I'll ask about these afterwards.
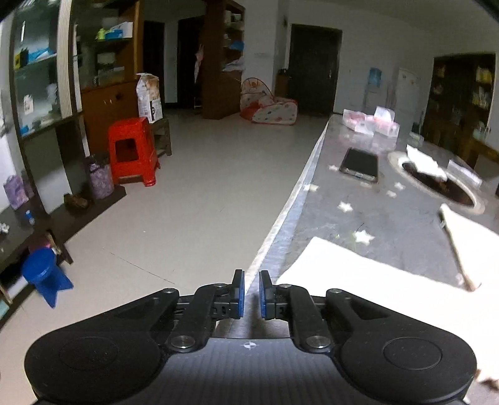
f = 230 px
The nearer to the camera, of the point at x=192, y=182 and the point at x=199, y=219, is the point at x=199, y=219.
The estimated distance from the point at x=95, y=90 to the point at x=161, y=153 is 1.0 m.
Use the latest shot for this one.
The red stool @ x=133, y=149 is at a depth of 1.5 m.
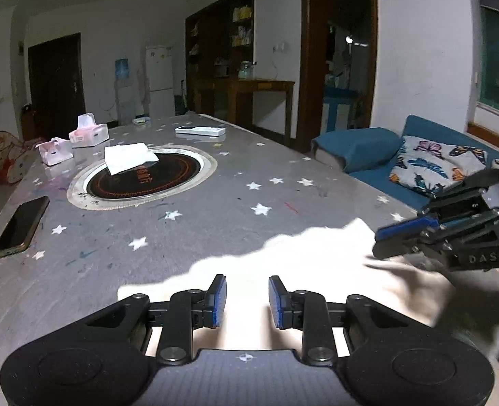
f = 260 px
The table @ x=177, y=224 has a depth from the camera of 0.3 m.
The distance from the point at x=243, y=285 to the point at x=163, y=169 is 0.4 m.
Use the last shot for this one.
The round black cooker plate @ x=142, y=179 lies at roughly 0.5 m from the camera.
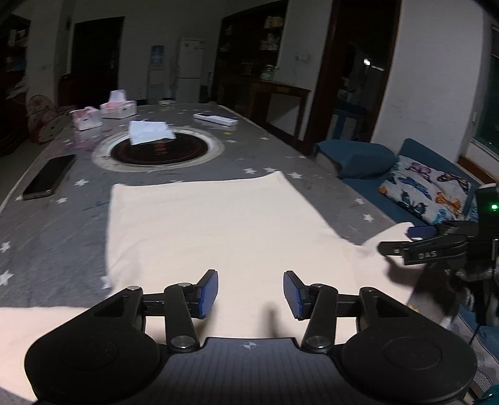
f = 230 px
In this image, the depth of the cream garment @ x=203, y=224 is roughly 0.3 m.
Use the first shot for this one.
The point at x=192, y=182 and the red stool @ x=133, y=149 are 0.5 m apart.
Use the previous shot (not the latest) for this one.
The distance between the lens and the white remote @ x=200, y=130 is 0.7 m.
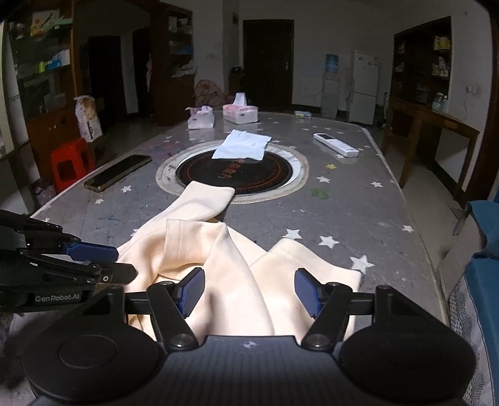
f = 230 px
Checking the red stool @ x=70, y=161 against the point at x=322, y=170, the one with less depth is the point at x=322, y=170.
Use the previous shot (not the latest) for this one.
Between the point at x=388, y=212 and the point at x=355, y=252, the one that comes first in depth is the point at x=355, y=252.
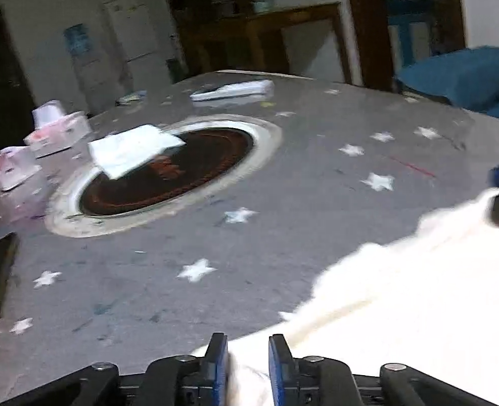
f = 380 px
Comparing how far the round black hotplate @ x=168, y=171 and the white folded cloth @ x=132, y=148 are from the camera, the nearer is the round black hotplate.
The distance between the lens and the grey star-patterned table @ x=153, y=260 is 0.3 m.
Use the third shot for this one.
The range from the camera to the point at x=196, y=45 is 3.4 m.
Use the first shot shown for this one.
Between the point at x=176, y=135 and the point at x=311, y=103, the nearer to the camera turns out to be the point at x=176, y=135.
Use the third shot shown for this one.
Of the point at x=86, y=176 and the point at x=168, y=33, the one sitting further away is the point at x=168, y=33.
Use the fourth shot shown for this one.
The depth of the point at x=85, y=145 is 1.6 m.
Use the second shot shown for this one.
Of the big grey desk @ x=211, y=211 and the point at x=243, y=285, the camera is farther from the big grey desk @ x=211, y=211.
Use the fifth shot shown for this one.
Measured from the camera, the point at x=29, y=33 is 3.7 m away.
